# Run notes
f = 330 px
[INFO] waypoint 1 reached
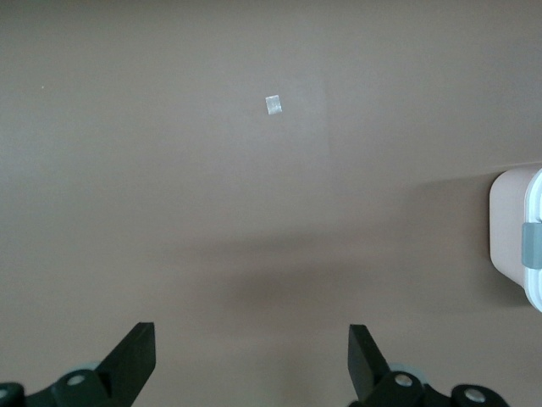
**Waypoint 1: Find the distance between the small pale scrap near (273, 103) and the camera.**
Somewhere near 57.3 cm.

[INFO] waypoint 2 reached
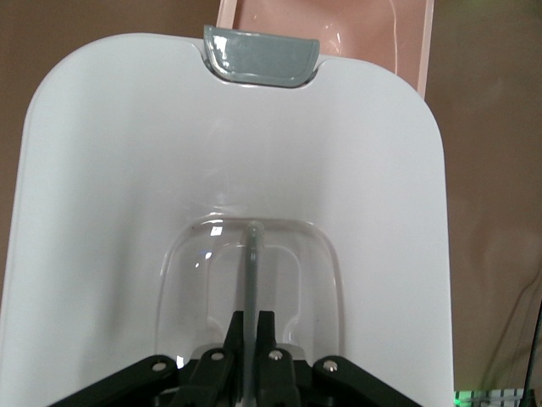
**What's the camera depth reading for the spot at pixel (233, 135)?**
18.0 cm from the camera.

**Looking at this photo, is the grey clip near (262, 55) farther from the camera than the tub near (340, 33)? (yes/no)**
No.

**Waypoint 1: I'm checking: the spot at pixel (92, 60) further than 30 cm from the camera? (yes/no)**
Yes.

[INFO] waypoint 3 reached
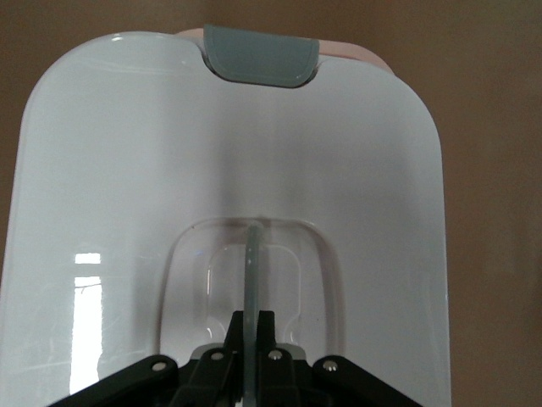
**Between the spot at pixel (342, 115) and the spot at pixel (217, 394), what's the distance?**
Close to 15.6 cm.

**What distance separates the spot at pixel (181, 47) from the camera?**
That's 18.0 cm.

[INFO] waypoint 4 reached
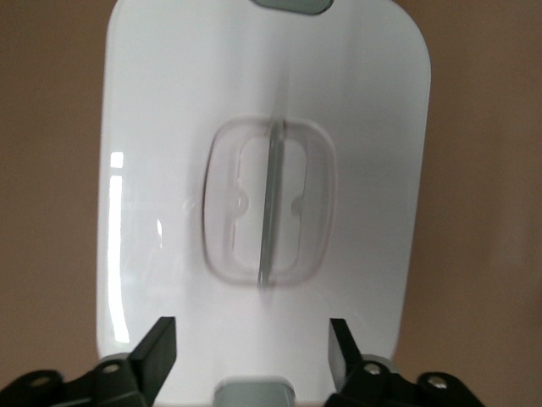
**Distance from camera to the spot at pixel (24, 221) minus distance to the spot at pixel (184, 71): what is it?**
About 11.1 cm.

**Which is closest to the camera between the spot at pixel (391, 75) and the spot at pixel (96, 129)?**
I'd say the spot at pixel (391, 75).

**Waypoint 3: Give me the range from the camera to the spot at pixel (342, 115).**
The spot at pixel (342, 115) sits about 19.1 cm away.

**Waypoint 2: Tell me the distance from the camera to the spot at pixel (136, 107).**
Looks like 17.0 cm.

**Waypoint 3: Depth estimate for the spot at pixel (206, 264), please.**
I'd estimate 18.0 cm.

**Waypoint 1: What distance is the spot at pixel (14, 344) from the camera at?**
66.9 cm from the camera.

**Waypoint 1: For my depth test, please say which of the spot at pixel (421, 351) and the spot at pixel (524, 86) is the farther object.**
The spot at pixel (421, 351), it's more distant.

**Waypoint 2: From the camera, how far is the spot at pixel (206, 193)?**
About 18.0 cm.

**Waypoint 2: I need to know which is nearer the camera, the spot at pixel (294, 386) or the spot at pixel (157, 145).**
I'd say the spot at pixel (294, 386).

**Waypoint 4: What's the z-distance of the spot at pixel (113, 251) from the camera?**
I'd estimate 24.4 cm.

